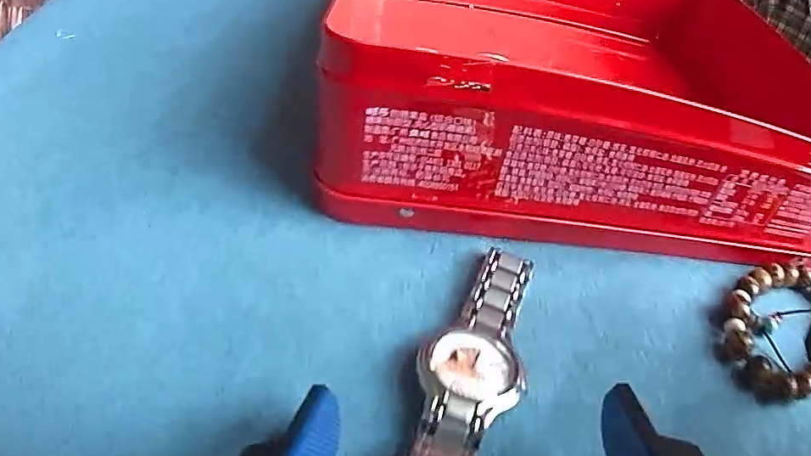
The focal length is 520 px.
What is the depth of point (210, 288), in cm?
14.6
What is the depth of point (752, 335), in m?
0.178
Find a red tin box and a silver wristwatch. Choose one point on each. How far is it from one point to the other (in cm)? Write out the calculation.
Red tin box: at (513, 81), depth ≈ 13.7 cm
Silver wristwatch: at (471, 372), depth ≈ 13.7 cm
Difference in the image plane ≈ 8.0 cm
Depth difference = 13.7 − 13.7 = 0.0 cm
Total distance = √(difference in the image plane² + depth difference²) = √(8.0² + 0.0²) = 8.0 cm
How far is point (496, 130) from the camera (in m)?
0.150
